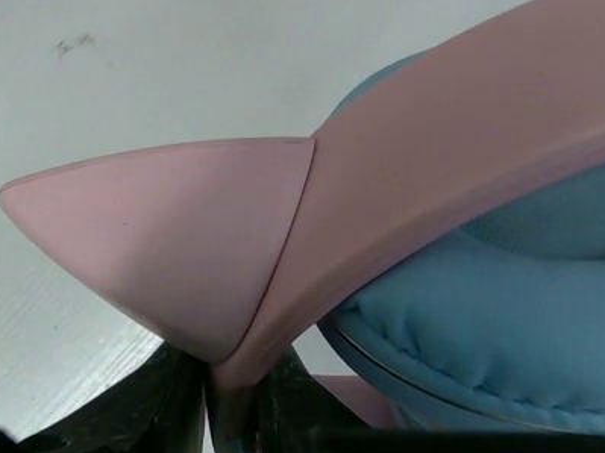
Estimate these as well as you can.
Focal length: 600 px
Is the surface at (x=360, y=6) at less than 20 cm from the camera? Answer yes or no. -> no
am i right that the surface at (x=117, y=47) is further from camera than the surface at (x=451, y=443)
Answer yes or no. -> yes
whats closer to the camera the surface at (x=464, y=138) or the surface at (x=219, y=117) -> the surface at (x=464, y=138)
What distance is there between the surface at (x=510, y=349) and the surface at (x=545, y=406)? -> 1.1 cm
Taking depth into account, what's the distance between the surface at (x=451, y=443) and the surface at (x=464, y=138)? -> 5.8 cm
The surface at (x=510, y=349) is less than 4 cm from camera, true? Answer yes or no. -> no
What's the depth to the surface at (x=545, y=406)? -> 9.8 cm
